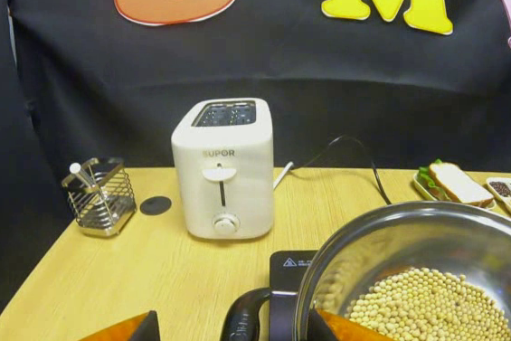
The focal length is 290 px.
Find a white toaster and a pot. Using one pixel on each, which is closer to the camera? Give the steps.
White toaster: at (222, 135), depth: about 30.4 cm
Pot: at (447, 237), depth: about 21.7 cm
Depths: 21.7 < 30.4
Closer: pot
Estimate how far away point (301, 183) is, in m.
0.50
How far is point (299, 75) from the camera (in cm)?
52.3
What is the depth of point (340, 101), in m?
0.55
